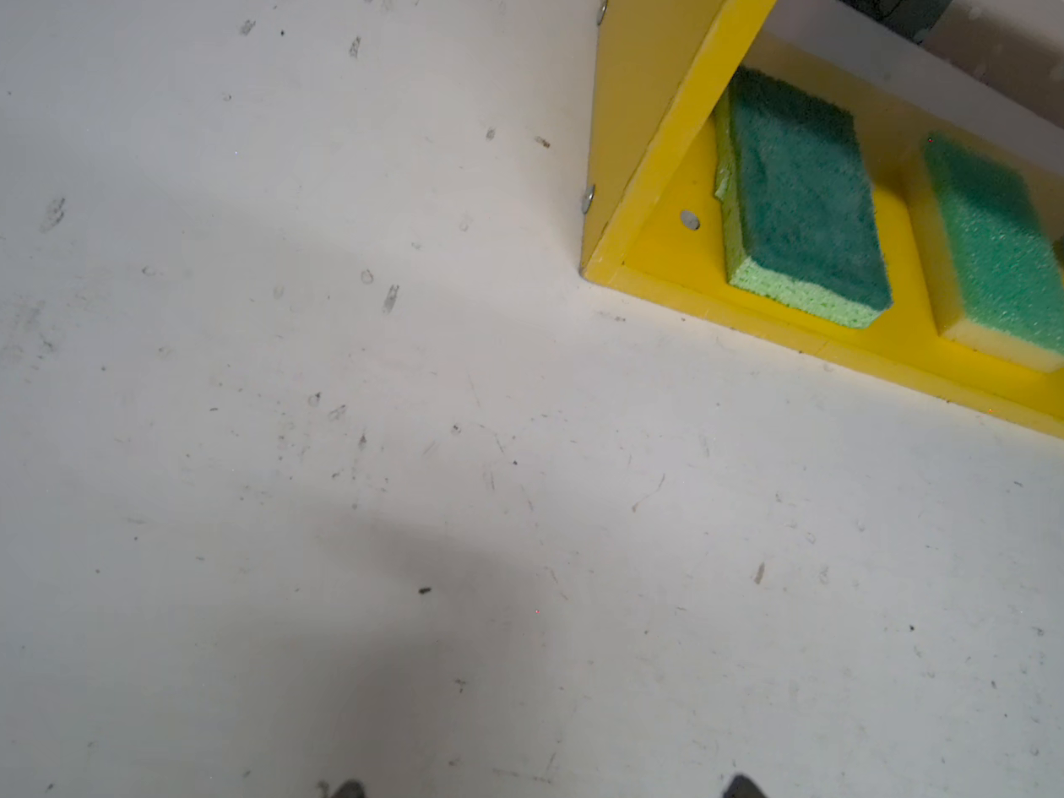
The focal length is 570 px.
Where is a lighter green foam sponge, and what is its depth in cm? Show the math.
Position in the image: (1005, 305)
Opposite edges: (930, 135), (1030, 368)
Size in the image = √((1030 − 930)² + (368 − 135)²) = 254 px
Physical size ≈ 12.5 cm
Depth = focal length × physical size ÷ size in the image = 570 × 12.5 ÷ 254 = 28.1 cm
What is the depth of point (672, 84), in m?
0.171
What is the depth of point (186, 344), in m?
0.168
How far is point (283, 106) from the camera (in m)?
0.212
